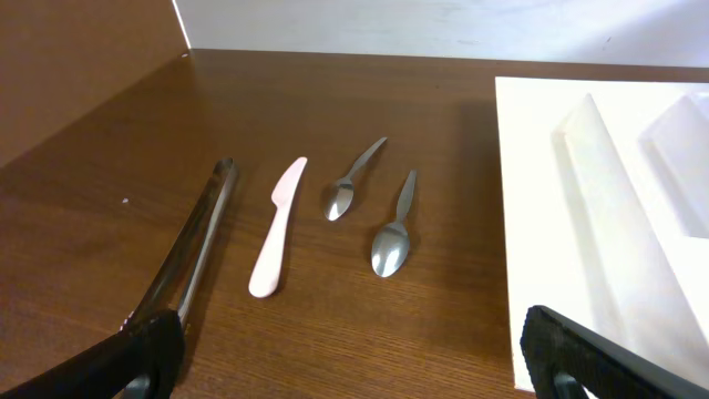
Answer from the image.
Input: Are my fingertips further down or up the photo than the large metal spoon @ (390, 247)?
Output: The fingertips are further down in the photo.
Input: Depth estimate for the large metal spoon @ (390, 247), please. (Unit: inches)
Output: Somewhere near 10.8 inches.
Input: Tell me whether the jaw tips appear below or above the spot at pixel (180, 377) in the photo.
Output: In the photo, the jaw tips are above the spot at pixel (180, 377).
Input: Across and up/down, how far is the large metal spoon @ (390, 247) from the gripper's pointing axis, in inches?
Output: Move 1.1 inches to the right and 3.2 inches down.
